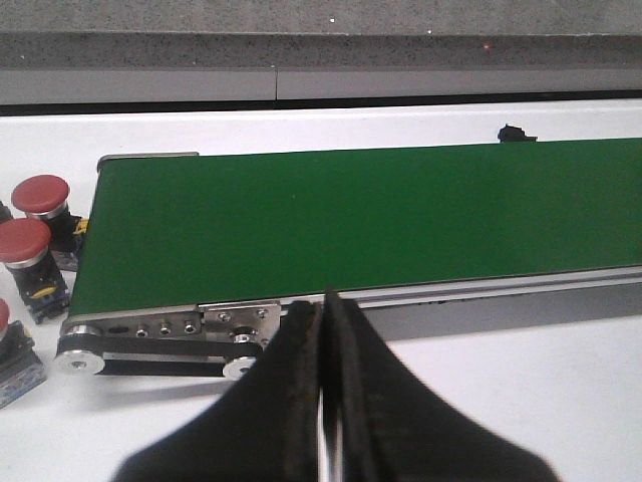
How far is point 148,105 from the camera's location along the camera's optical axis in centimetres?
56.5

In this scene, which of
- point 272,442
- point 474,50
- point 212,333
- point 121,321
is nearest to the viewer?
point 272,442

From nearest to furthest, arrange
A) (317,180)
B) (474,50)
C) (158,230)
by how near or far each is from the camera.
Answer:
(158,230) → (317,180) → (474,50)

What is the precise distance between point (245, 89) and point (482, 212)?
316 mm

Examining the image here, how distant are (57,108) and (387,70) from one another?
1.232 feet

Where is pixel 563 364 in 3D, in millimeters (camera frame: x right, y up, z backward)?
(185, -111, -379)

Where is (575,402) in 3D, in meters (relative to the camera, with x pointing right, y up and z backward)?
(0.183, -0.132, -0.359)

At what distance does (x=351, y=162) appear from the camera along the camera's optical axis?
42.3cm

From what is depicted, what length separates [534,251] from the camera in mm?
366

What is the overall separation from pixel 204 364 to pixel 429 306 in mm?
189

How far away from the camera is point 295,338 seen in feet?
0.326

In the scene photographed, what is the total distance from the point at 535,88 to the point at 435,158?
29.4 cm

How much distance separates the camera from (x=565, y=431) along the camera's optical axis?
0.343m

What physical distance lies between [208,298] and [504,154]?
294 mm

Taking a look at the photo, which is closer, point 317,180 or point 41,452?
point 41,452

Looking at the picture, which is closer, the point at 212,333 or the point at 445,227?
the point at 212,333

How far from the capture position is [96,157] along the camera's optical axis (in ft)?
1.654

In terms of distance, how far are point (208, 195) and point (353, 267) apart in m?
0.128

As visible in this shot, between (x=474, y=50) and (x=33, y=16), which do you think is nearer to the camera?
(x=33, y=16)

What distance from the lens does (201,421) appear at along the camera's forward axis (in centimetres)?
6.7

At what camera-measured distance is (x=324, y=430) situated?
0.382 ft

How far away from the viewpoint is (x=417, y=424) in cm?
6.7

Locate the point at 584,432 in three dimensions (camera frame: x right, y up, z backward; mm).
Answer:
(182, -148, -343)
